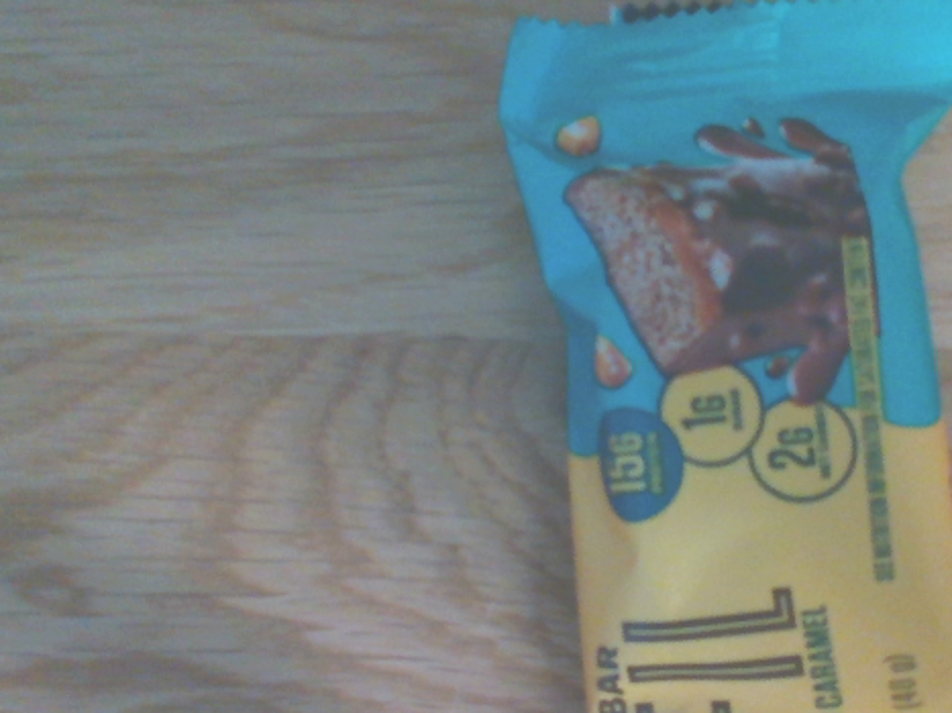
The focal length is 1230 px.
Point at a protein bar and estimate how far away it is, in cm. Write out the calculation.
Position in the image: (753, 491)
Edge pixels: (570, 458), (947, 444)
Apparent size = √((947 - 570)² + (458 - 444)²) = 377 px
Actual size ≈ 4.6 cm
Depth = focal length × actual size / apparent size = 1230 × 4.6 / 377 = 15.0 cm
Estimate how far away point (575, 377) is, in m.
0.16
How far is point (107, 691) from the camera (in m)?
0.16
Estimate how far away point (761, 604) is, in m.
0.15
